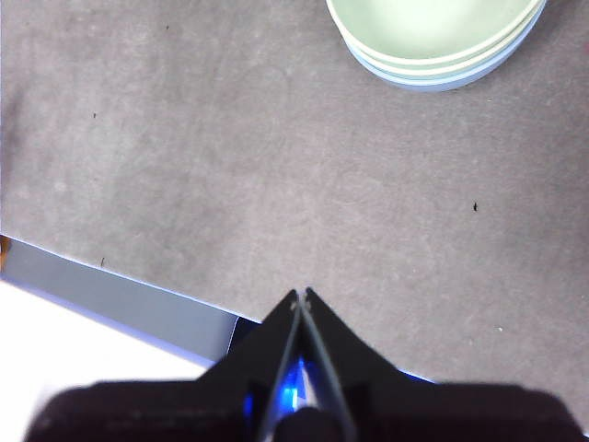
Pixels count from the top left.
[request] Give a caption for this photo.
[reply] A dark gripper hovers near the edge of a grey surface with stacked bowls at the far side.
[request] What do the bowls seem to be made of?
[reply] They seem to be made of smooth plastic.
[request] what depth is the surface at x=320, y=243 at
I need it in meters. Leave out the unit.
[reply] 0.340
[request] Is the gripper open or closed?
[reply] It looks closed.
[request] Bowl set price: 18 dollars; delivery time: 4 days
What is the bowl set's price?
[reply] The bowl set costs 18 dollars.
